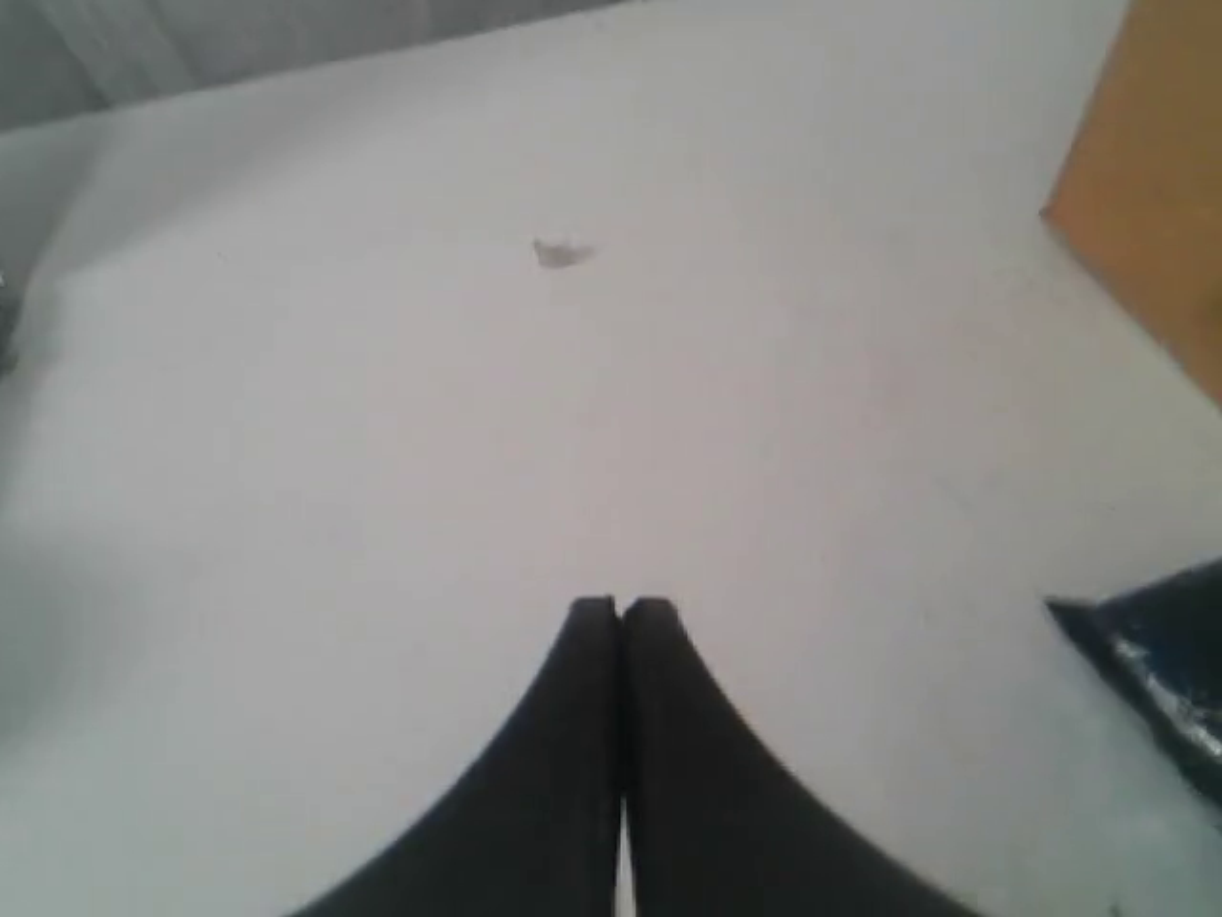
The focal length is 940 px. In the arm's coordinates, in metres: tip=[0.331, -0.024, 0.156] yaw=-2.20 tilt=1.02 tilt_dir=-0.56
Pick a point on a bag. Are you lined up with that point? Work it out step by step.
Bag: pixel (1148, 211)
Going straight down, the gripper lands: below the image
Offset right in the image ≈ 0.163 m
Offset up in the image ≈ 0.197 m
Image right, in the arm's axes = (cos(yaw), sin(yaw)) = (cos(-2.20), sin(-2.20)) = (-0.589, -0.808)
Image up, in the arm's axes = (-sin(yaw), cos(yaw)) = (0.808, -0.589)
Move = offset right × image right + offset up × image up = 0.163 × (-0.589, -0.808) + 0.197 × (0.808, -0.589) = (0.063, -0.248) m
Target = tip + move = (0.331, -0.024) + (0.063, -0.248) = (0.394, -0.272) m
Distance to move = √(0.063² + (-0.248)²) = 0.256 m
Lined up (within 0.02 m)? 0.256 ≥ 0.02, so no
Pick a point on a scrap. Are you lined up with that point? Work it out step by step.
Scrap: pixel (558, 251)
Going straight down, the gripper lands: below the image
Offset right in the image ≈ -0.045 m
Offset up in the image ≈ 0.275 m
Image right, in the arm's axes = (cos(yaw), sin(yaw)) = (cos(-2.20), sin(-2.20)) = (-0.589, -0.808)
Image up, in the arm's axes = (-sin(yaw), cos(yaw)) = (0.808, -0.589)
Move = offset right × image right + offset up × image up = -0.045 × (-0.589, -0.808) + 0.275 × (0.808, -0.589) = (0.249, -0.126) m
Target = tip + move = (0.331, -0.024) + (0.249, -0.126) = (0.580, -0.150) m
Distance to move = √(0.249² + (-0.126)²) = 0.279 m
Lined up (within 0.02 m)? 0.279 ≥ 0.02, so no
